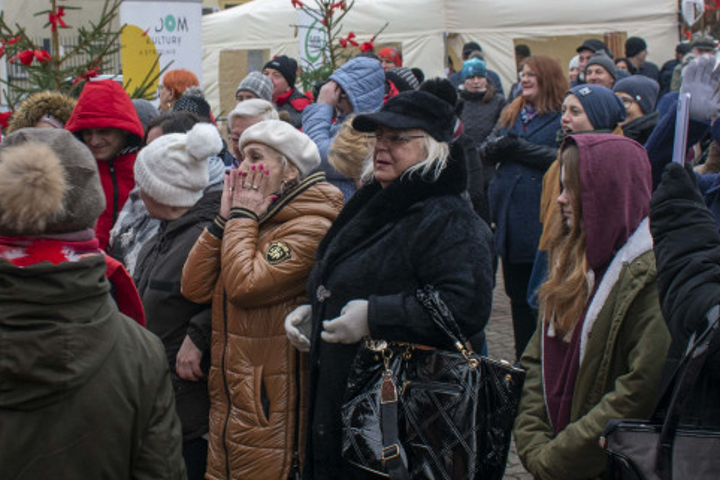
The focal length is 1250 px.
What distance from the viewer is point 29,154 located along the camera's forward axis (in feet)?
8.82

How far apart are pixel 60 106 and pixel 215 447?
2.42 m

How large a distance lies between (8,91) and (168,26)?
5215 millimetres

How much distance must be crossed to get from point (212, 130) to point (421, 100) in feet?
3.78

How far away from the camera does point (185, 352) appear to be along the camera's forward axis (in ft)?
14.4

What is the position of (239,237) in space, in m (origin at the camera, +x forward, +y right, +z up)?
(4.08, -0.40, 0.01)

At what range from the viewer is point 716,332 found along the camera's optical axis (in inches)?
114

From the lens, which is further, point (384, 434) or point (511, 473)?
point (511, 473)

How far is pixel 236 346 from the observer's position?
4151 millimetres

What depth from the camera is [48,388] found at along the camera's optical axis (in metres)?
2.59

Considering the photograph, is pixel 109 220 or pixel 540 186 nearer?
pixel 109 220

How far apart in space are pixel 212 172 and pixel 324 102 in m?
3.50

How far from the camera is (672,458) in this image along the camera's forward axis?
2967 millimetres

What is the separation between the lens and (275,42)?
16869 mm

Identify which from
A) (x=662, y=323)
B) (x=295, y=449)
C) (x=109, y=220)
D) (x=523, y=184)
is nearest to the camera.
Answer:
(x=662, y=323)

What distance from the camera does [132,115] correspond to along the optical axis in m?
5.46

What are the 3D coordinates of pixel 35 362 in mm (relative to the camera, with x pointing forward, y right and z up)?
(2554, -673, -255)

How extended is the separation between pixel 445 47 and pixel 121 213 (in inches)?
448

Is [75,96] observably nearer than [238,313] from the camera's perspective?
No

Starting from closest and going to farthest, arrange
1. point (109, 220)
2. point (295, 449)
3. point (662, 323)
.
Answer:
point (662, 323) → point (295, 449) → point (109, 220)

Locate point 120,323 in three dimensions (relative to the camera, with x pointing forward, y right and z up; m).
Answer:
(2.77, -0.54, -0.19)

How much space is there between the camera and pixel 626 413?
128 inches

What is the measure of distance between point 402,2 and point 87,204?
1347cm
